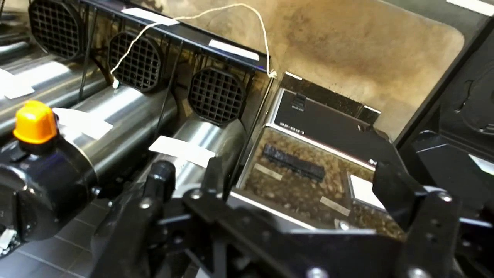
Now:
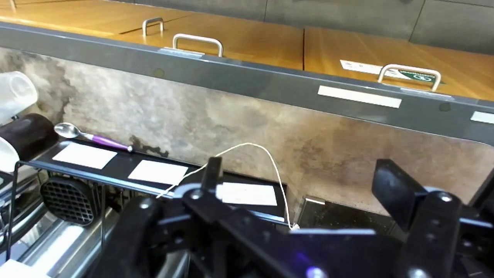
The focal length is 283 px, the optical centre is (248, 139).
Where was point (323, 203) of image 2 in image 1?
[300, 79]
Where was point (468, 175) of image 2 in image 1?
[433, 62]
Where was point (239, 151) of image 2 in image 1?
[232, 14]
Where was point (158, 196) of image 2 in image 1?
[147, 27]
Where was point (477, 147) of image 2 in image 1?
[447, 31]
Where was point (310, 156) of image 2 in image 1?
[297, 26]
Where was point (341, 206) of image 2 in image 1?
[316, 86]
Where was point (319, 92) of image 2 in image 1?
out of view
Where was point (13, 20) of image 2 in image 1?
out of view
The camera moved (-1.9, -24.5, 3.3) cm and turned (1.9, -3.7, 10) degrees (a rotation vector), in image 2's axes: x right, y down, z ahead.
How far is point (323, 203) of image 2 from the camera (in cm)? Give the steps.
Same point in image 1: (300, 79)
Lens distortion: small
Corrected for the turn = (300, 79) rotated by (-1.9, 3.7, -10) degrees = (308, 78)
Disparity in y = 78 − 203 = -125 px
Pixels from centre = 78 − 139 = -61 px
Depth = (focal length × move down − pixels from centre × move ahead) ÷ disparity = (283 × (-24.5) − (-61) × 3.3) ÷ (-125) = (-6933.5 − (-201.3)) ÷ (-125) = -6732.2 ÷ (-125) = 53.9 cm
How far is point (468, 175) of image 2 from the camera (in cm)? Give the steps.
Same point in image 1: (433, 62)
Lens distortion: small
Corrected for the turn = (433, 62) rotated by (-1.9, 3.7, -10) degrees = (442, 35)
Disparity in y = 35 − 175 = -140 px
Pixels from centre = 35 − 139 = -104 px
Depth = (focal length × move down − pixels from centre × move ahead) ÷ disparity = (283 × (-24.5) − (-104) × 3.3) ÷ (-140) = (-6933.5 − (-343.2)) ÷ (-140) = -6590.3 ÷ (-140) = 47.1 cm
